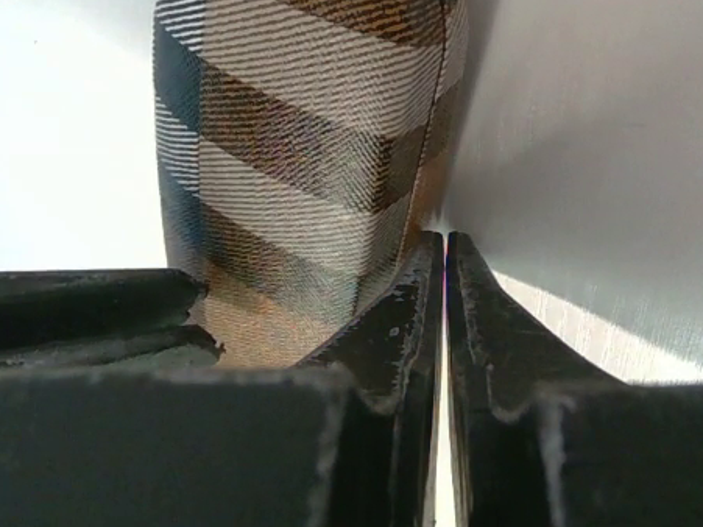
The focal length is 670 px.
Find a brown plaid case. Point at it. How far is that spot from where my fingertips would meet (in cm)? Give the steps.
Where the fingertips would meet: pixel (443, 245), depth ~ 14.9 cm
Brown plaid case: pixel (310, 38), depth ~ 10.7 cm
Ahead = object depth - fingertip depth = 10.7 - 14.9 = -4.2 cm
Right of the fingertips ~ -2.1 cm
Down from the fingertips ~ -3.8 cm
Total distance = sqrt(ahead**2 + right**2 + down**2) = sqrt((-4.2)**2 + (-2.1)**2 + (-3.8)**2) = 6.0 cm
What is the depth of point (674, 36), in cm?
10.5
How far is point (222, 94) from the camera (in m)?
0.12
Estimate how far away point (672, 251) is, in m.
0.12
